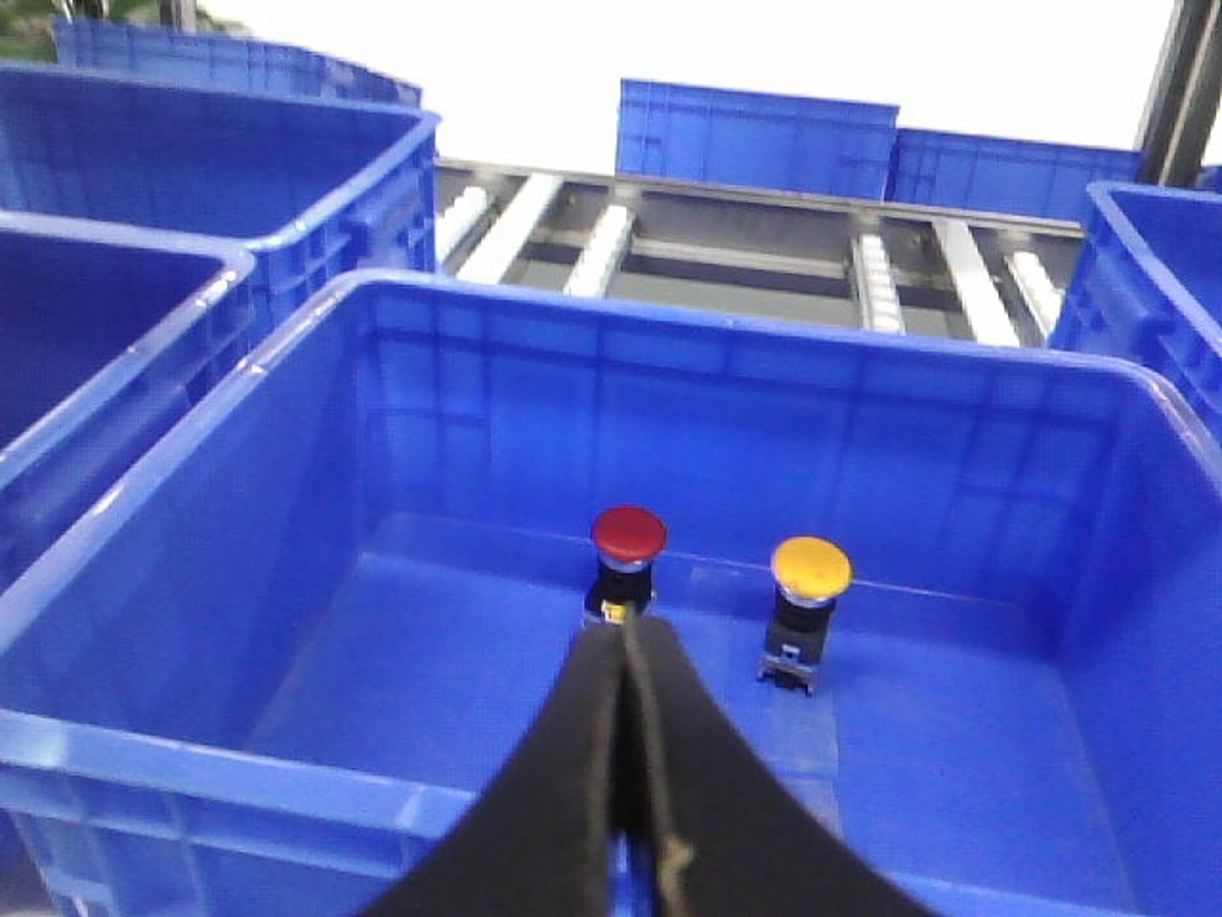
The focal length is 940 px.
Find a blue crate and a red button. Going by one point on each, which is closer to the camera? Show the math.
Blue crate: at (680, 132), depth ≈ 149.5 cm
Red button: at (625, 533), depth ≈ 48.4 cm
Compare the depths: 48.4 < 149.5
Closer: red button
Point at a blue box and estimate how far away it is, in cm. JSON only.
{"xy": [273, 663], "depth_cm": 46.4}
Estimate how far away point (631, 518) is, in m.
0.493
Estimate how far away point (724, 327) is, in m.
0.495
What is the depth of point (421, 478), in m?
0.579
